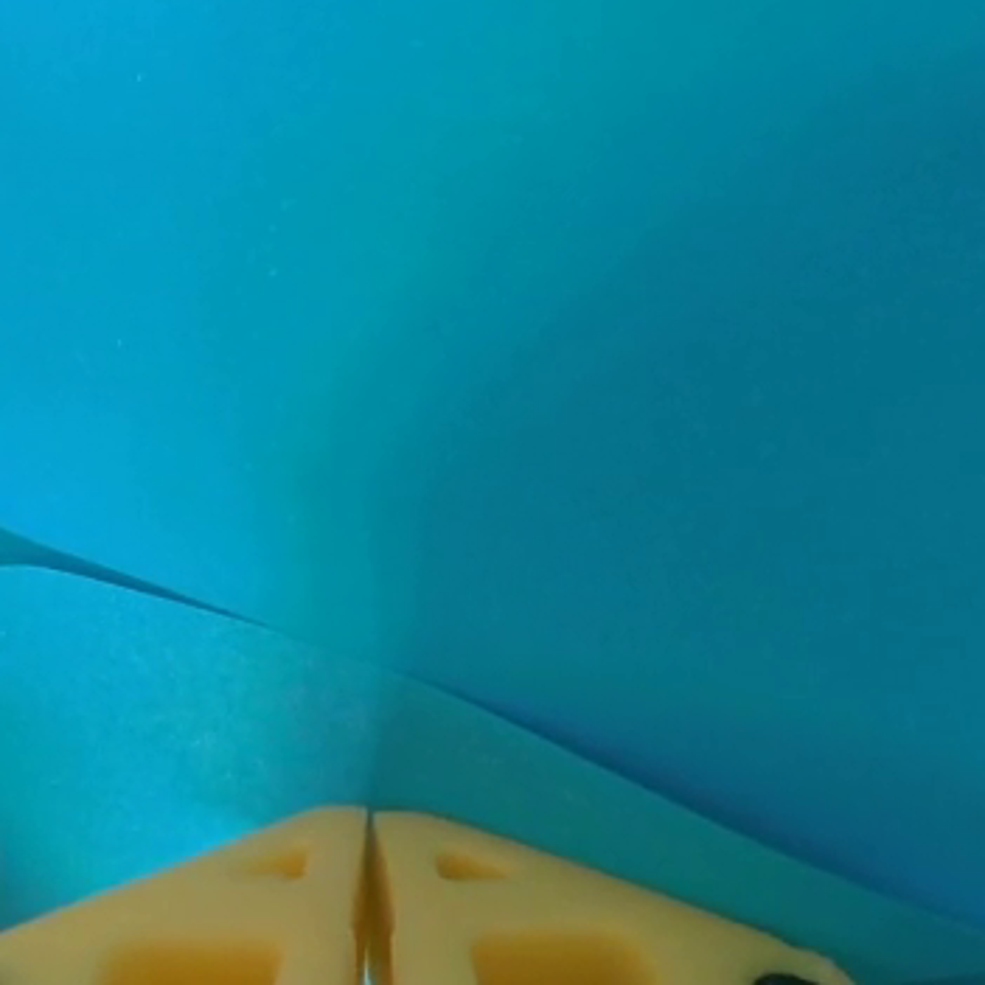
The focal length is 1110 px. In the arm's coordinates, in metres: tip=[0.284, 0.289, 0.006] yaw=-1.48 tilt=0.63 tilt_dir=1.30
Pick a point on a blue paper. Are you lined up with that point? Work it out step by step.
Blue paper: at (621, 248)
Going straight down, the gripper lands at: (384, 858)
Error right in the image ~ 0.019 m
Error up in the image ~ 0.052 m
Image right, in the arm's axes = (cos(yaw), sin(yaw)) = (cos(-1.48), sin(-1.48)) = (0.091, -0.996)
Image up, in the arm's axes = (-sin(yaw), cos(yaw)) = (0.996, 0.091)
Move = error right * image right + error up * image up = 0.019 * (0.091, -0.996) + 0.052 * (0.996, 0.091) = (0.054, -0.014) m
Goal = tip + move = (0.284, 0.289) + (0.054, -0.014) = (0.338, 0.275) m
Distance to move = sqrt(0.054**2 + (-0.014)**2) = 0.056 m
Lined up (within 0.02 m)? 0.056 >= 0.02, so no
